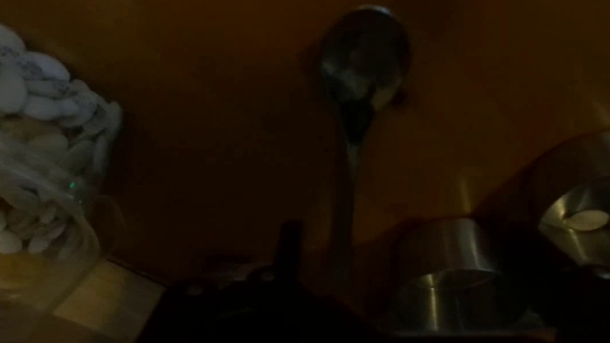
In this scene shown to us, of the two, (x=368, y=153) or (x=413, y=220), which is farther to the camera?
(x=413, y=220)

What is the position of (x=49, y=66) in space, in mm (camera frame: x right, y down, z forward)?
(-100, -41, 172)

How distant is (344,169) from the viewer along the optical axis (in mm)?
196

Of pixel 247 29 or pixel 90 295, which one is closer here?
pixel 247 29

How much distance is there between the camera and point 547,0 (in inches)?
5.44

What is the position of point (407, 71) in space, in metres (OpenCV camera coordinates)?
(0.039, -0.038, 0.159)

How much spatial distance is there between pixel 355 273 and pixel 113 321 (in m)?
0.143

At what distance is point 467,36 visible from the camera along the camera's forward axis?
0.149m

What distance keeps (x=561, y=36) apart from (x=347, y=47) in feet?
0.248

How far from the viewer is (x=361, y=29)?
0.487 feet

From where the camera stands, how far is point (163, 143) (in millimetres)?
201

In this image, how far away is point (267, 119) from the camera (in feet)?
0.605

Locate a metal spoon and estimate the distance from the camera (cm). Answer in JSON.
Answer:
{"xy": [365, 60], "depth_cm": 15.2}

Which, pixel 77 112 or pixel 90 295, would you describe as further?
pixel 90 295

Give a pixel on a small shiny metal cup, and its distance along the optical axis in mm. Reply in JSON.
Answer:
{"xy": [447, 249], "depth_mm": 200}

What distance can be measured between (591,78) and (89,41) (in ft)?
0.631

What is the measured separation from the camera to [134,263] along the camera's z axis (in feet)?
0.880

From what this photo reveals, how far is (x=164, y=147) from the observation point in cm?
20.3
